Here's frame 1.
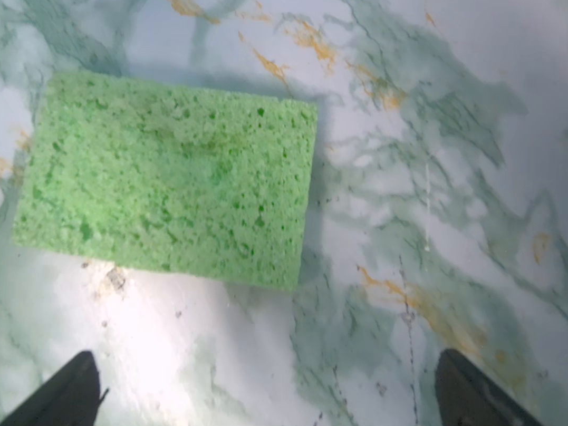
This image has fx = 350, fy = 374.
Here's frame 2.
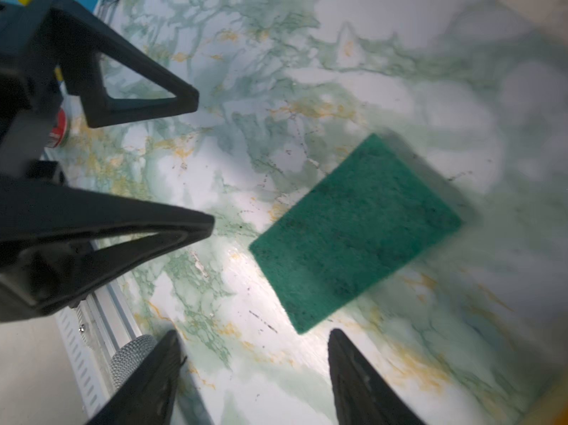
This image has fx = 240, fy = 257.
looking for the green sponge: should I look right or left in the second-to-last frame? Left.
